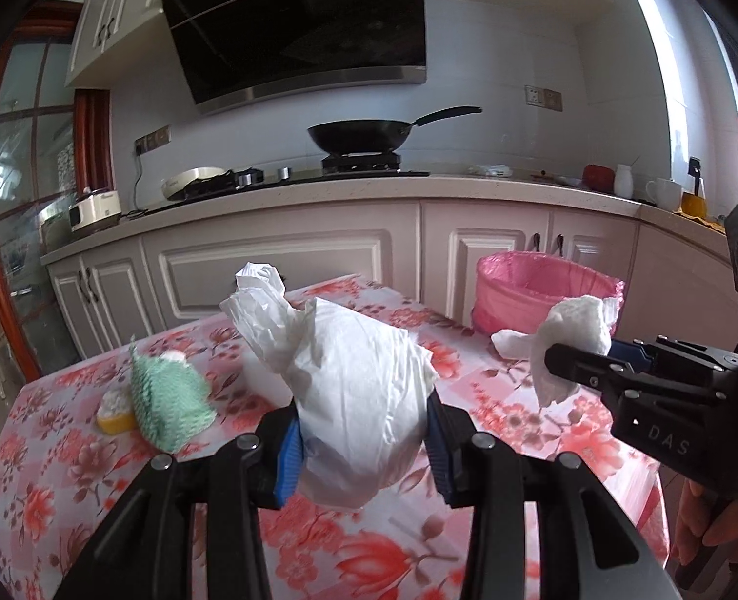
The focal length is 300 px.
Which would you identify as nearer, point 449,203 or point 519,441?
point 519,441

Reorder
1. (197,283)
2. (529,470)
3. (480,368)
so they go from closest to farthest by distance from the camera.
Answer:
(529,470) < (480,368) < (197,283)

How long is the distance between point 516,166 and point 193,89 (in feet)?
4.343

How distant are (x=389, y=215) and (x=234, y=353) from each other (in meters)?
0.395

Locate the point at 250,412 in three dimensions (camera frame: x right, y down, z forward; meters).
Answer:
(-0.125, 0.117, 0.283)

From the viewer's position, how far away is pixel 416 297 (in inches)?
26.30

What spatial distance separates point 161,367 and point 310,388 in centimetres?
25.9

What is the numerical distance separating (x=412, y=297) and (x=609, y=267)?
0.535m

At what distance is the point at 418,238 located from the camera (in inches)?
24.15

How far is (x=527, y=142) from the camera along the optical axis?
96.7 cm

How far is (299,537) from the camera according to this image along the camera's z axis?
162 mm

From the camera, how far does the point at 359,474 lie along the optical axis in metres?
0.089

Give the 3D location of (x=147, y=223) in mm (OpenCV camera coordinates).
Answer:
(-572, -203, 605)

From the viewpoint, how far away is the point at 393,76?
0.850m

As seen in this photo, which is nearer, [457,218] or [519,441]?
[519,441]

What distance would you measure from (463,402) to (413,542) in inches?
6.19

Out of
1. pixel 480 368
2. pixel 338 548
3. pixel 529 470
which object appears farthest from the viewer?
pixel 480 368

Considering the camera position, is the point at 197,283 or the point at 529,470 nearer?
the point at 529,470

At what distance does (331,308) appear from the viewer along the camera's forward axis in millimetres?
121

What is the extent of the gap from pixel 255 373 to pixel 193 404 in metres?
0.101

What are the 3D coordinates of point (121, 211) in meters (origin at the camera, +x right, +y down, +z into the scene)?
(-1.332, -0.496, 1.160)

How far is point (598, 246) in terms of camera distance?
57.4cm

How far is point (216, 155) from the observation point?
1070 mm
